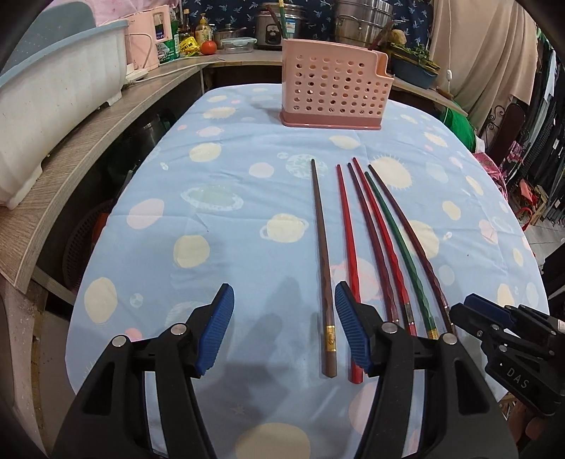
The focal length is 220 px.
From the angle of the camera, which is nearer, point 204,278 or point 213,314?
point 213,314

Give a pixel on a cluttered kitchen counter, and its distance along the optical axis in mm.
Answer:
(226, 58), 602 mm

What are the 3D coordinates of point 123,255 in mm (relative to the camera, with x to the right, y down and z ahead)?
(-160, 27, 174)

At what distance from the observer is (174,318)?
147 mm

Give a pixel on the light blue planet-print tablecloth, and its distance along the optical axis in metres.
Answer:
(226, 247), 0.189 metres

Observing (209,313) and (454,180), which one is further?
(454,180)

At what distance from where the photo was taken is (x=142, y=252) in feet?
0.586

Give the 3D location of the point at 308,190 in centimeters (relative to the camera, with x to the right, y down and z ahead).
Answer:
(2.7, -4.3, 23.6)

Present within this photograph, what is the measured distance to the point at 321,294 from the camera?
6.57 inches

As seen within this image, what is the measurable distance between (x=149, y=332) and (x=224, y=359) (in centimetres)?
6.7

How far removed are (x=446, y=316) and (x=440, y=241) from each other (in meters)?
0.090

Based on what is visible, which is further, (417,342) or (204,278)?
(204,278)

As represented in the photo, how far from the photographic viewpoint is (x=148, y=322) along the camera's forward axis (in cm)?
14.1

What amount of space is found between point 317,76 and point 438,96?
2.763 ft

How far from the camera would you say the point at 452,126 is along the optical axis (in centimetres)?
75.2

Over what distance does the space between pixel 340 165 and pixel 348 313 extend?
0.697 ft

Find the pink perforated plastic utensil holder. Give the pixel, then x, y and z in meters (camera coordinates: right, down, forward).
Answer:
(335, 82), at (0.080, -0.221, 0.268)

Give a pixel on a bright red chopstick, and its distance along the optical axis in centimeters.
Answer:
[348, 243], 19.5 centimeters

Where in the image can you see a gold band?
(331,339)

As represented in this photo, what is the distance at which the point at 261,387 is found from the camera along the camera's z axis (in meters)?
0.122

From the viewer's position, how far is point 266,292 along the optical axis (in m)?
0.166

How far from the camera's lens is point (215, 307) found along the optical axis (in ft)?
0.304
